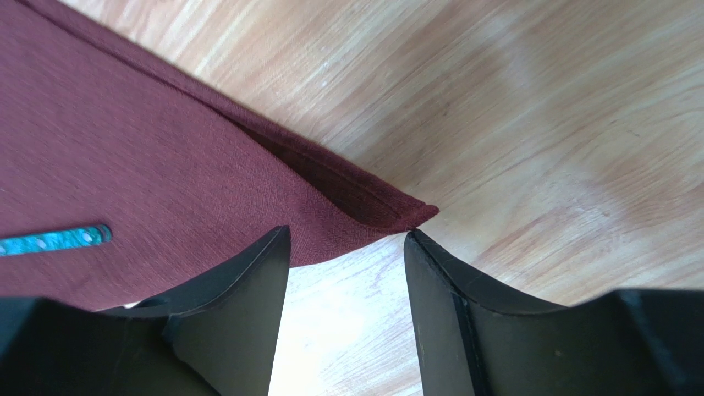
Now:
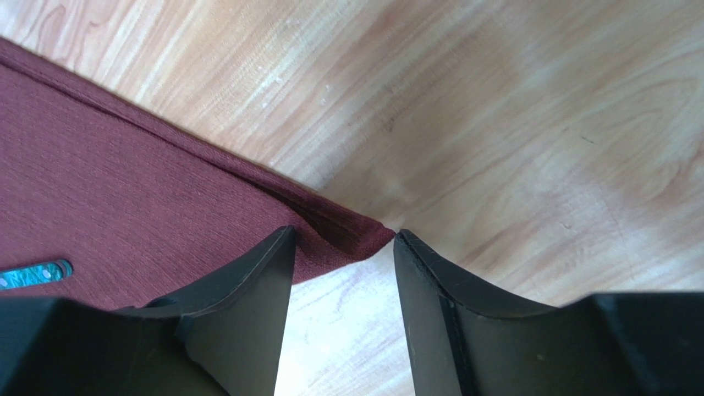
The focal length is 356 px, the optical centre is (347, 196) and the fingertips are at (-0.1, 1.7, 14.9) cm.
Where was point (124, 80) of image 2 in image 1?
[185, 52]
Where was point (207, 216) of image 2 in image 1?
[245, 190]
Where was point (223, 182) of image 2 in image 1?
[261, 158]
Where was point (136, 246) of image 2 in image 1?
[178, 214]
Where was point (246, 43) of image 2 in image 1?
[312, 24]
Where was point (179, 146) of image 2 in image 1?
[231, 119]
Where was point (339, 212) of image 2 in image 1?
[386, 189]
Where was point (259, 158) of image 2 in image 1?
[312, 135]
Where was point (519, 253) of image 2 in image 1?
[557, 237]
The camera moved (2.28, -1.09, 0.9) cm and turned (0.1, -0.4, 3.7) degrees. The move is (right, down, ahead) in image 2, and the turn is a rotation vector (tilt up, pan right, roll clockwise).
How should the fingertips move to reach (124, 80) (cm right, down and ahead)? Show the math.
In image 1: (185, 52)
Lens distortion: small
Corrected for the turn = (185, 52) rotated by (-0.1, 0.4, -3.7) degrees = (179, 64)
Shift in x = 179 - 124 = 55 px
Pixels from centre = 179 - 347 = -168 px
Depth = (focal length * move right - pixels from centre * move ahead) / shift = (356 * 2.28 - (-168) * 0.9) / 55 = (811.68 - (-151.2)) / 55 = 962.88 / 55 = 17.5 cm
Right of the camera: about -11.1 cm
Down from the camera: about -5.8 cm
Offset = (right, down, depth) - fingertips = (-11.1, -5.8, 17.5) - (-0.1, 1.7, 14.9) = (-11.0, -7.5, 2.6) cm
Between the fingers? no
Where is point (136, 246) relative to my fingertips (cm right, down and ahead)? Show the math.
In image 1: (178, 214)
Lens distortion: small
Corrected for the turn = (178, 214) rotated by (-0.1, 0.4, -3.7) degrees = (183, 225)
Shift in x = 183 - 136 = 47 px
Pixels from centre = 183 - 347 = -164 px
Depth = (focal length * move right - pixels from centre * move ahead) / shift = (356 * 2.28 - (-164) * 0.9) / 47 = (811.68 - (-147.6)) / 47 = 959.28 / 47 = 20.4 cm
Right of the camera = (x - centre x) * depth / focal length = (136 - 347) * 20.4 / 356 = -12.1 cm
Down from the camera = (y - centre y) * depth / focal length = (246 - 196) * 20.4 / 356 = 2.9 cm
Offset = (right, down, depth) - fingertips = (-12.1, 2.9, 20.4) - (-0.1, 1.7, 14.9) = (-12.0, 1.2, 5.5) cm
Between the fingers? no
